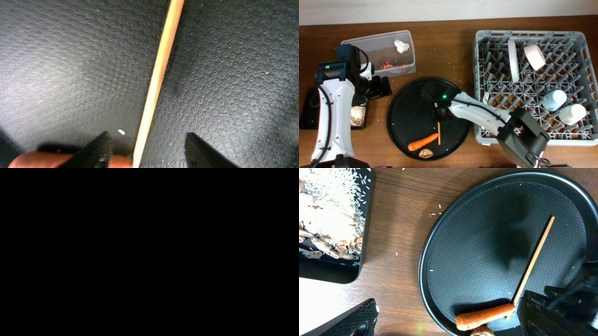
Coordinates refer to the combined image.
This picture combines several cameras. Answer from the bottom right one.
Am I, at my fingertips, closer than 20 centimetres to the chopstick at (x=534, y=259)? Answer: No.
